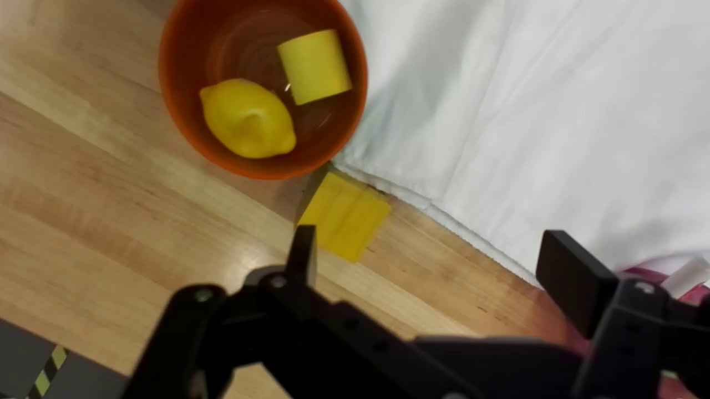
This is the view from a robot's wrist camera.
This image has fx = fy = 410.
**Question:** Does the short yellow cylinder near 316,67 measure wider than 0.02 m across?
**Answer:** yes

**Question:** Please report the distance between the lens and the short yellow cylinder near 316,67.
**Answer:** 23.1 cm

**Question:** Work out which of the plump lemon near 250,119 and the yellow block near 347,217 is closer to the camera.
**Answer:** the plump lemon

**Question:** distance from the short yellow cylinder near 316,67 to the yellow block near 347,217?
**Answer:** 9.9 cm

